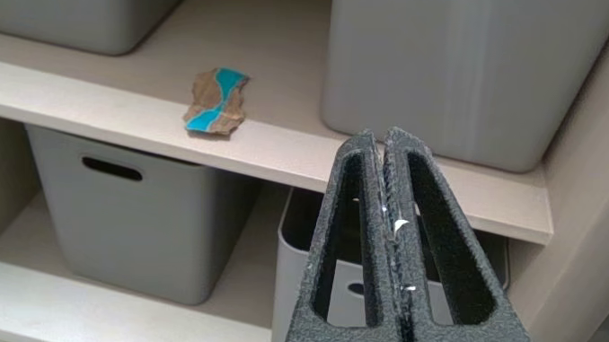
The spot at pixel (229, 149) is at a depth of 57.0 centimeters.
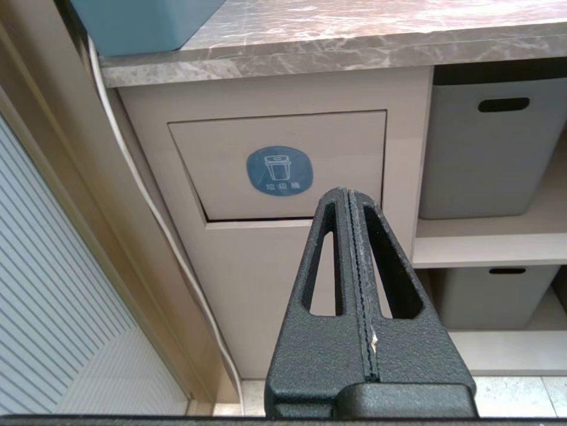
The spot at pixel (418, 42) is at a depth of 40.9 centimeters.
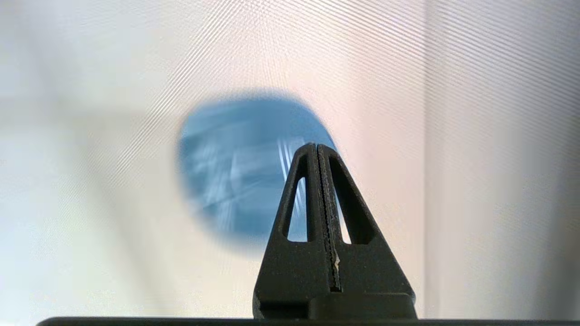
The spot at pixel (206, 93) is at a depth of 18.2 centimeters.
